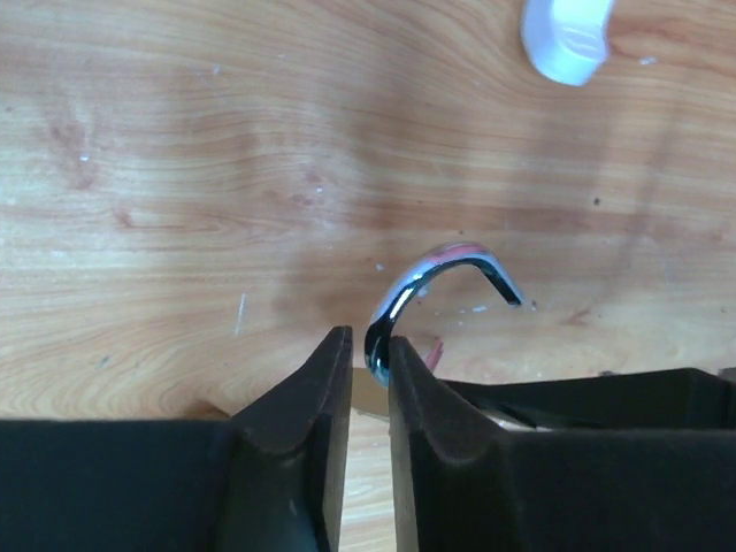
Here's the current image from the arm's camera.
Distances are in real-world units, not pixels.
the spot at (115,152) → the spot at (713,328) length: 40.4 centimeters
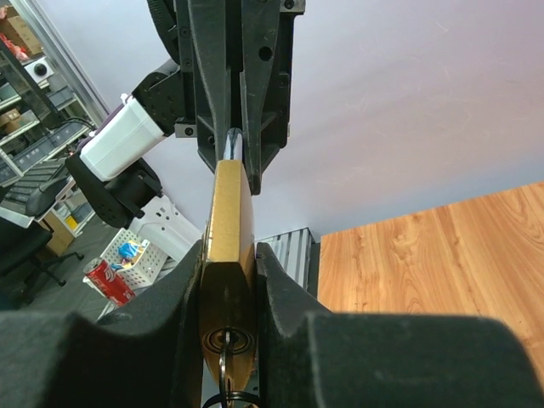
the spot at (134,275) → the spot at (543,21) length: 98.7 centimeters
